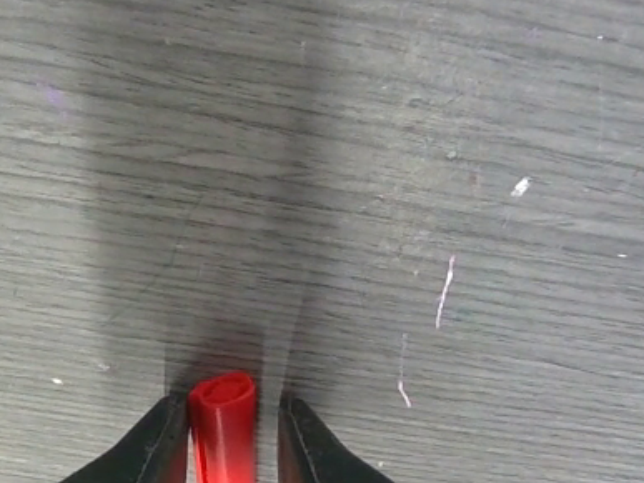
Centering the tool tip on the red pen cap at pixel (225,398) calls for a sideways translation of 0.1 cm left.
